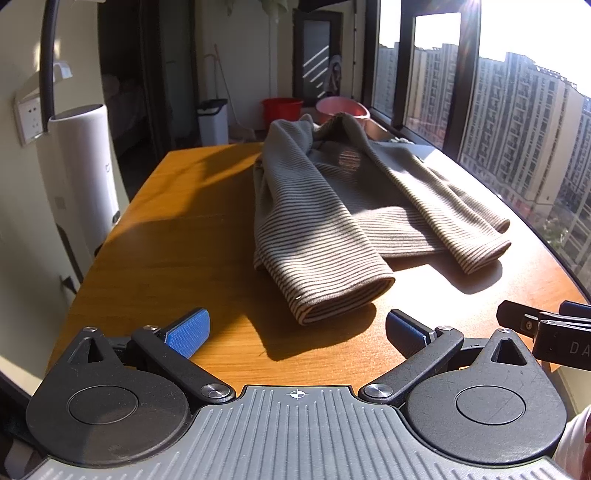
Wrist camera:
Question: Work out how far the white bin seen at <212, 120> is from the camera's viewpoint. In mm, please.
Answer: From the viewpoint of this photo, the white bin seen at <212, 120> is 1743 mm away.

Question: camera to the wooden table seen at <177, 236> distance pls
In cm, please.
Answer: The distance between the lens and the wooden table seen at <177, 236> is 29.2 cm.

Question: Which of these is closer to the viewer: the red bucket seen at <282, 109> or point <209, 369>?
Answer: Out of the red bucket seen at <282, 109> and point <209, 369>, closest to the camera is point <209, 369>.

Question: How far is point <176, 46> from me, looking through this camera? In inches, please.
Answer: In camera coordinates, point <176, 46> has a depth of 65.8 in.

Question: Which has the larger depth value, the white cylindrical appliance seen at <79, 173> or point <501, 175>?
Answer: Given the white cylindrical appliance seen at <79, 173> and point <501, 175>, the farther one from the lens is point <501, 175>.

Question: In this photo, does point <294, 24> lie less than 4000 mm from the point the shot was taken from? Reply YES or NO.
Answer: YES

